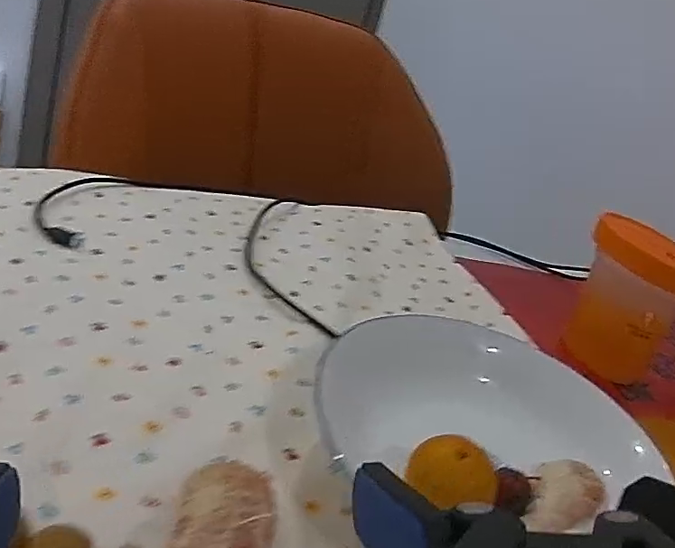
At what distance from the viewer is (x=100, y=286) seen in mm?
365

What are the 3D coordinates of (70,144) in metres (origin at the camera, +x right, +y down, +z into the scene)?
(-0.210, -0.107, 0.503)

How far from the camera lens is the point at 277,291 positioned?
0.409 m

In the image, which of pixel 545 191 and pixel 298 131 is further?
pixel 545 191

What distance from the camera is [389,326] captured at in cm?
35.4

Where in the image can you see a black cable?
(249, 255)

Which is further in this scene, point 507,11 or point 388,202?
point 507,11

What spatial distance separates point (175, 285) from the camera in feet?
1.285

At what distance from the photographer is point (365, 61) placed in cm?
73.5

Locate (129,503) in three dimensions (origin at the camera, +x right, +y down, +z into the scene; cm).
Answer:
(-7.7, 8.8, 23.7)

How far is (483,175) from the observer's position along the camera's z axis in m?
1.338

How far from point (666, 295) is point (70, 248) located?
16.17 inches

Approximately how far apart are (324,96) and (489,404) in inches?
17.70

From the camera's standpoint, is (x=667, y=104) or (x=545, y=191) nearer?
(x=667, y=104)

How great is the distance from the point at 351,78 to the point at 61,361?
52.4 cm

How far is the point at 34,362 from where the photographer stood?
0.290 meters

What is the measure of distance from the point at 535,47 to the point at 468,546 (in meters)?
1.264

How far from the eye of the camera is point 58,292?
345mm

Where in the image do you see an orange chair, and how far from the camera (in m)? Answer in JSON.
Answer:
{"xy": [249, 101], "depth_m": 0.682}
